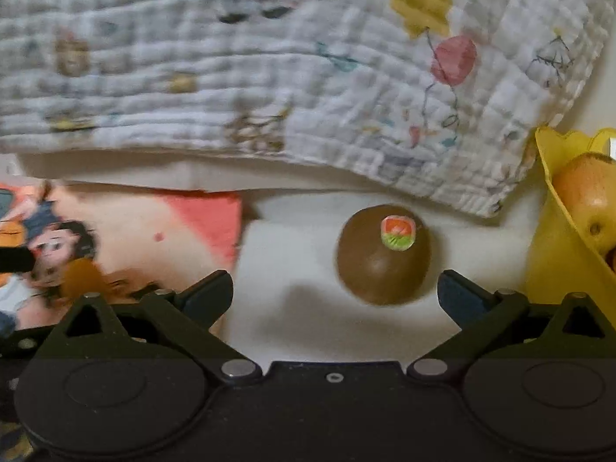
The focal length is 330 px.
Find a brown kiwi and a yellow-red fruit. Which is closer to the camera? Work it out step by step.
Brown kiwi: pixel (383, 253), depth ≈ 17.0 cm
Yellow-red fruit: pixel (594, 199), depth ≈ 12.9 cm
Comparison: 12.9 < 17.0
Closer to the camera: yellow-red fruit
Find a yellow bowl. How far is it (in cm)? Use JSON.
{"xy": [550, 265], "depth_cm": 14.4}
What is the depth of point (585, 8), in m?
0.110
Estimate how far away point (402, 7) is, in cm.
12.7
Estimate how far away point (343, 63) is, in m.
0.146
